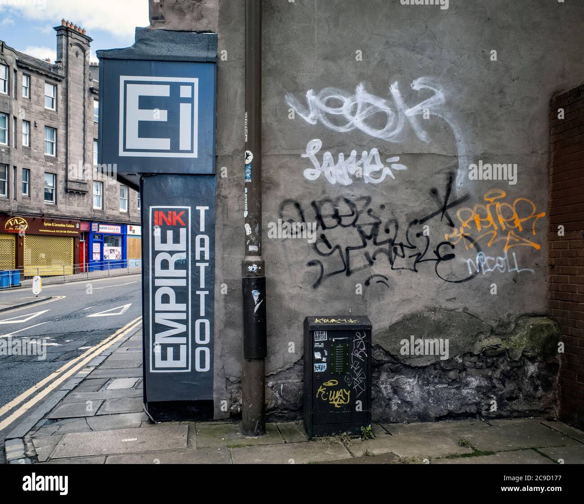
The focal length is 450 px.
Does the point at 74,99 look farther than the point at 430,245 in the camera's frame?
Yes

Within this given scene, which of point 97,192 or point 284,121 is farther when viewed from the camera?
point 97,192

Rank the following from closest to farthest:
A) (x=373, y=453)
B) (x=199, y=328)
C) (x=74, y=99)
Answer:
(x=373, y=453)
(x=199, y=328)
(x=74, y=99)

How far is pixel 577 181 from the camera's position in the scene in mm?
5207

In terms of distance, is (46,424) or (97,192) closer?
(46,424)

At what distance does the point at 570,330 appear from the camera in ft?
17.5

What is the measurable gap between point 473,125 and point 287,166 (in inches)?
92.7

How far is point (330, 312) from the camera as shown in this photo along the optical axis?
545 centimetres

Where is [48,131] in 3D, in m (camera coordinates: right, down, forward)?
(-15.90, -7.84, 29.62)

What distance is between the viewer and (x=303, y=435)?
4980 millimetres

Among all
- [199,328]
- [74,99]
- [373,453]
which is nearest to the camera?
[373,453]

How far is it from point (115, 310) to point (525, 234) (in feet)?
43.5

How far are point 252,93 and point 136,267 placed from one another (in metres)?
33.6

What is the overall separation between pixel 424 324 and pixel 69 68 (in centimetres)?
3289

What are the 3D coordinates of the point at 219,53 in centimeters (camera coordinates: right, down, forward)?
(-86, -234, 536)

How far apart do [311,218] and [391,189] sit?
1.04m

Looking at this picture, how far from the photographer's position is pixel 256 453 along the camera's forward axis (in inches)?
175

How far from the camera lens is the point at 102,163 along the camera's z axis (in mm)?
5199

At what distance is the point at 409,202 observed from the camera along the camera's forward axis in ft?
18.1

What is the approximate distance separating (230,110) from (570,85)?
4.24 meters

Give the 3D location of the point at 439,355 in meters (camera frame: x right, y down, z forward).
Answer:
(1.77, 1.24, 5.48)

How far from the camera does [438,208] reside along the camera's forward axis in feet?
18.2

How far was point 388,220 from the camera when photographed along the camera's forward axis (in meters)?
5.51
